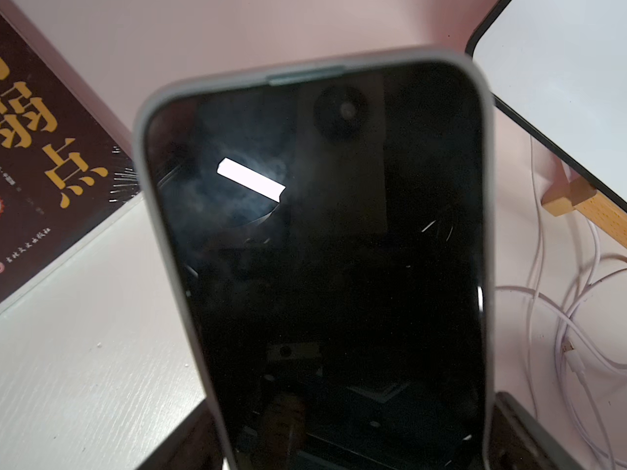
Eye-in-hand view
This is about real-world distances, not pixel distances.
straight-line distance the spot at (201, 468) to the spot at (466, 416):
66 mm
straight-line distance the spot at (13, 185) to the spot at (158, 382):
138 mm
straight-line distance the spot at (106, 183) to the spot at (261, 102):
193 mm
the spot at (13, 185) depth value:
212 mm
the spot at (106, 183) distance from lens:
220 mm
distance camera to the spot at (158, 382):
233 mm
